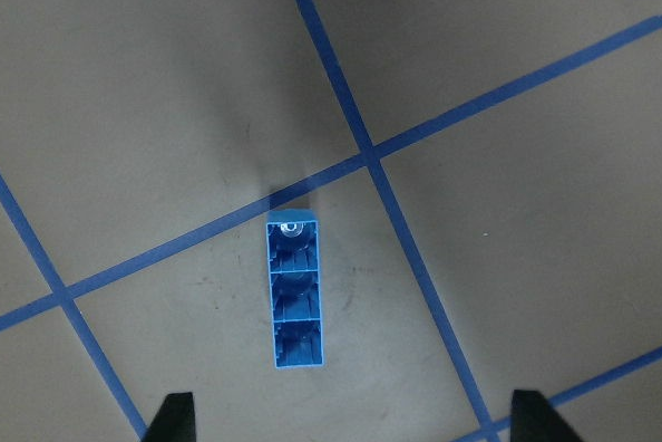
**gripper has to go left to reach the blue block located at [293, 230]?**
yes

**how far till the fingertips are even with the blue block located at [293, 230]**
19.0 cm

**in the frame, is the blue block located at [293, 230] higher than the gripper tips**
yes

